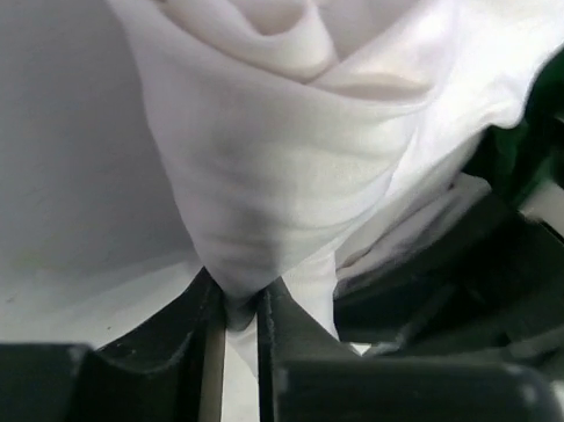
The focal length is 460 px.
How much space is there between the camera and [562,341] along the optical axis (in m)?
0.18

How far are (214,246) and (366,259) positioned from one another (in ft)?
0.42

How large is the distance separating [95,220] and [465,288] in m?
0.19

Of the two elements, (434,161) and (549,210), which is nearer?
(434,161)

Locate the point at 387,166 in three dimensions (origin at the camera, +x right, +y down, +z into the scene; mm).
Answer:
(28, -12, 122)

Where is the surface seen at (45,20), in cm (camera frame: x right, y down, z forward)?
(-4.1, -3.3, 7.7)

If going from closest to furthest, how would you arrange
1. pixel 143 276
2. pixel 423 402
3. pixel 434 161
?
pixel 423 402, pixel 143 276, pixel 434 161

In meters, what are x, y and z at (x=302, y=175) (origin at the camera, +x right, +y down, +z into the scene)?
(0.005, -0.009, 0.112)

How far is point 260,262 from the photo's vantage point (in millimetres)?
129

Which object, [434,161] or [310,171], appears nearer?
[310,171]

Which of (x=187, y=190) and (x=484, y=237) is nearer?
(x=187, y=190)

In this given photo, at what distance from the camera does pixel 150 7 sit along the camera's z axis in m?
0.08

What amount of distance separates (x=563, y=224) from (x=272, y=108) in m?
0.18

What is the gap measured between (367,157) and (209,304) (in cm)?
5.3

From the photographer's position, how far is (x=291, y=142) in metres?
0.10

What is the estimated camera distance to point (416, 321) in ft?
0.80

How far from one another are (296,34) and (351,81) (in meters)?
0.02

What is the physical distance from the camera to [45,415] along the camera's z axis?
0.03 m

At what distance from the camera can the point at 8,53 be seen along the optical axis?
0.252ft

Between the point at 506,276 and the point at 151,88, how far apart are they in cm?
19.0

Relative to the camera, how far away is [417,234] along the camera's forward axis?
243mm

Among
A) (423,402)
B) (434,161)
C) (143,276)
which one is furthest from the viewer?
(434,161)

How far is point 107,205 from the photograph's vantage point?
11.3 cm
